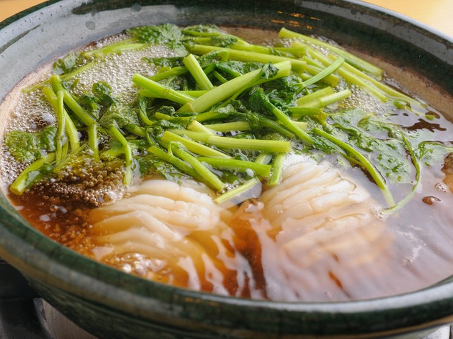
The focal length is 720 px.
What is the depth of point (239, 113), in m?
0.35
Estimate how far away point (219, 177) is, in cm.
32.6
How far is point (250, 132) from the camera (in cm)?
35.2
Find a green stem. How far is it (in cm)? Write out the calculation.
Position in the image: (237, 142)
Edge pixels: (164, 133), (291, 149)
Apparent span = sqrt((291 - 164)^2 + (149 - 133)^2) = 128 px
True span ≈ 6.0 cm
Distance from the camera = focal length * true span / apparent span = 720 * 6.0 / 128 = 33.8 cm
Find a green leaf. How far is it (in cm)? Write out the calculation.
Position in the image: (156, 33)
Edge pixels: (127, 32), (181, 33)
Apparent span = sqrt((181 - 127)^2 + (33 - 32)^2) = 54 px
True span ≈ 3.0 cm
Distance from the camera = focal length * true span / apparent span = 720 * 3.0 / 54 = 40.0 cm
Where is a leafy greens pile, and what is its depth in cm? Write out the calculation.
Position in the image: (220, 112)
Edge pixels: (8, 134), (425, 112)
Apparent span = sqrt((425 - 8)^2 + (134 - 112)^2) = 418 px
True span ≈ 20.4 cm
Distance from the camera = focal length * true span / apparent span = 720 * 20.4 / 418 = 35.1 cm
